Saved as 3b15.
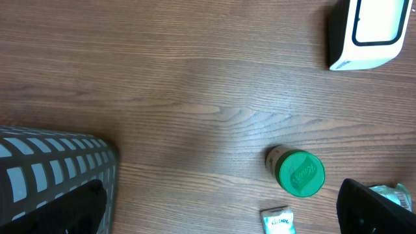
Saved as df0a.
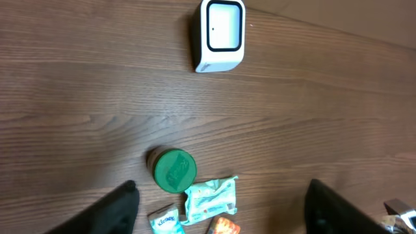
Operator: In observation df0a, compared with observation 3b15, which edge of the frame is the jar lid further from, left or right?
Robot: right
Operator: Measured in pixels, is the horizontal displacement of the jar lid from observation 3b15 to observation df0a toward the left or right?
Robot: left
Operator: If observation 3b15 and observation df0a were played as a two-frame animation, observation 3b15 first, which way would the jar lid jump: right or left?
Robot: left
